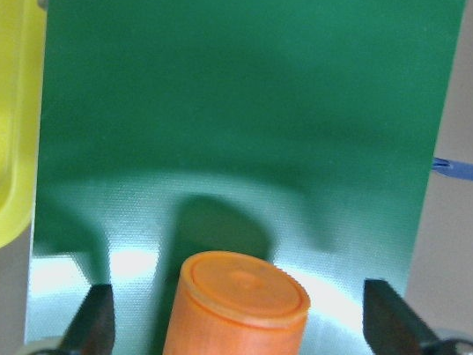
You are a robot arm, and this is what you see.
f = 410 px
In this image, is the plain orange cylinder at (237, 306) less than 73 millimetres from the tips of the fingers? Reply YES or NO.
YES
